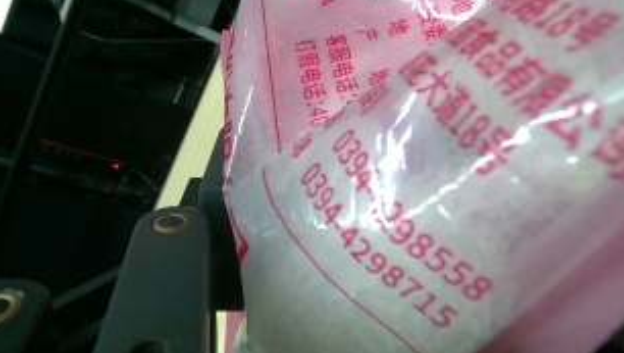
1. 10 cm: is the bulging bag near (470, 145) farther than that from the camera?
no
2. How much distance lies between the bulging bag near (470, 145) and the spot at pixel (143, 23), point to point?
Roughly 177.2 cm in a straight line.
3. the camera and the spot at pixel (384, 203) less than 10 cm apart?
yes
4. depth from camera for the spot at pixel (52, 96)
The camera is 101.8 cm from the spot at pixel (52, 96).
5. Compute the depth of the spot at pixel (341, 237) in camera coordinates.
It's 6.4 cm away.
